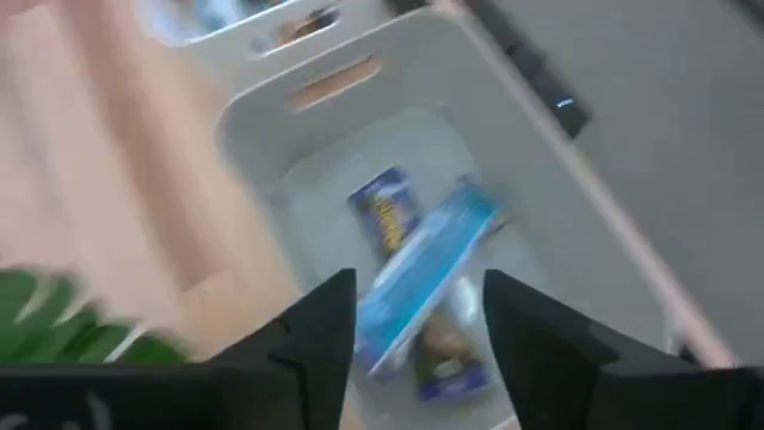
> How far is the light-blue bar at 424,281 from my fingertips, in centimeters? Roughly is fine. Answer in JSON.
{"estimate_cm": 11}
